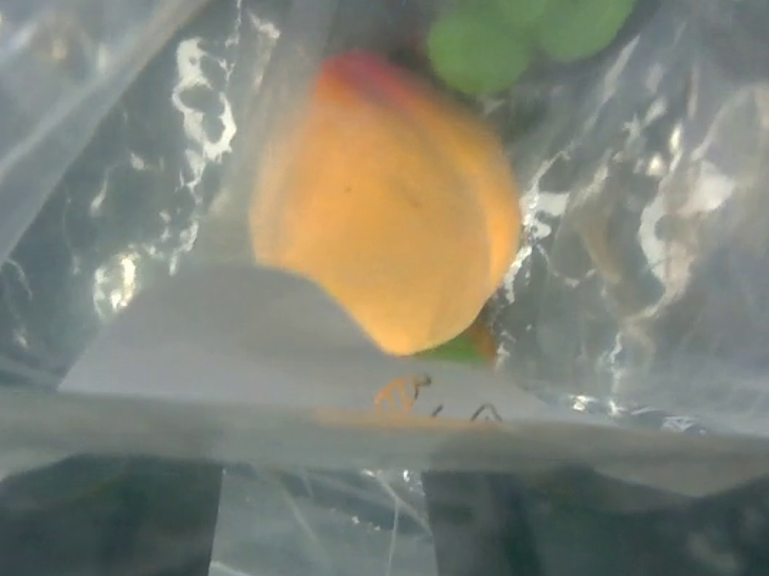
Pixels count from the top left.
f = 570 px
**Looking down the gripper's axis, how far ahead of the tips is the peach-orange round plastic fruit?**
approximately 3.2 centimeters

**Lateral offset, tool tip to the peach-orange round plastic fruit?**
1.8 centimeters right

